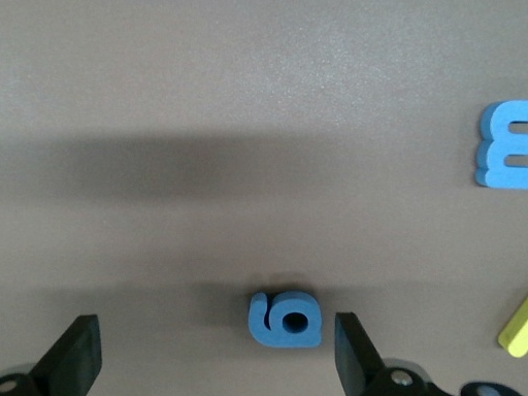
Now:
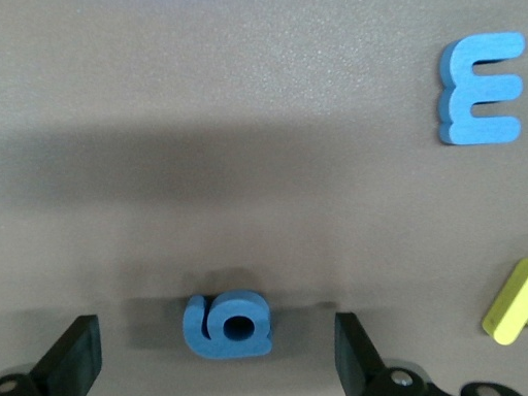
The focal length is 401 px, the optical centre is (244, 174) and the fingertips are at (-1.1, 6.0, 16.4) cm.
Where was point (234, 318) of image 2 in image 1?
[292, 314]
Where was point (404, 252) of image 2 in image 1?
[436, 270]
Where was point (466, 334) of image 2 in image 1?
[484, 346]
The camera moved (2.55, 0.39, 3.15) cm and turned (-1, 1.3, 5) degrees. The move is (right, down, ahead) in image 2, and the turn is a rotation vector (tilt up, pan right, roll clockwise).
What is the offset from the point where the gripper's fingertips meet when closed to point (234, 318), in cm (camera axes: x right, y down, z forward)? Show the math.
Match in image 1: (292, 314)
Lens distortion: small
Without the rotation = (292, 314) rotated by (1, -1.3, -5) degrees = (294, 302)
Parallax in x = 294 - 234 = 60 px
Pixels from centre = 294 - 244 = 50 px
Depth = (focal length * move right - pixels from centre * move ahead) / parallax = (401 * 2.55 - 50 * 3.15) / 60 = (1022.55 - 157.5) / 60 = 865.05 / 60 = 14.4 cm
Right of the camera = (x - centre x) * depth / focal length = (234 - 244) * 14.4 / 401 = -0.4 cm
Down from the camera = (y - centre y) * depth / focal length = (318 - 174) * 14.4 / 401 = 5.2 cm
Offset = (right, down, depth) - fingertips = (-0.4, 5.2, 14.4) - (-1.1, 6.0, 16.4) = (0.7, -0.8, -2.0) cm
Between the fingers? maybe
